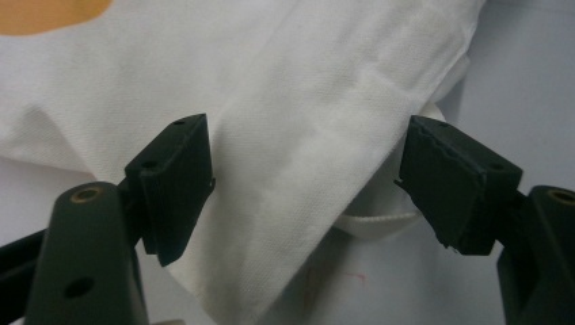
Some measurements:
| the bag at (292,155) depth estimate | 3.7in. |
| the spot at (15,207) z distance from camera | 5.8in. |
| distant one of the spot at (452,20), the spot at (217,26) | The spot at (217,26). |
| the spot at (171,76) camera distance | 5.2in. |
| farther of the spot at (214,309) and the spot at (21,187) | The spot at (21,187). |
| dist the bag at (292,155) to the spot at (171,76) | 2.9in. |
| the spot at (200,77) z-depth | 5.2in. |
